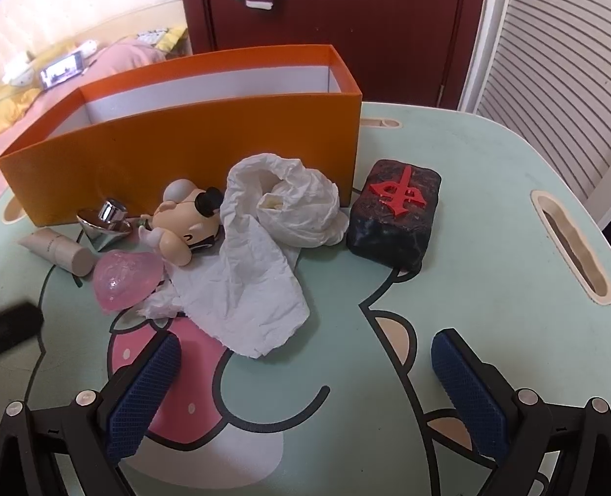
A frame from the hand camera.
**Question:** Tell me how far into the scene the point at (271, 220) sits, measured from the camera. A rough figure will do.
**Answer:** About 12 cm.

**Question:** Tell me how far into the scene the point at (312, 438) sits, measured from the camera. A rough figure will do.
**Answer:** About 9 cm.

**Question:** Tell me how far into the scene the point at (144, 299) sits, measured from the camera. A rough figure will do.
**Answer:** About 12 cm.

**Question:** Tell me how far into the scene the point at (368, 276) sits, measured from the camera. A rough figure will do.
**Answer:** About 14 cm.

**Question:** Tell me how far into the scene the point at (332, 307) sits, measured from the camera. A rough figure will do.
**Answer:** About 13 cm.

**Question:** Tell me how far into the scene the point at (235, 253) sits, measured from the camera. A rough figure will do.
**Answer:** About 12 cm.

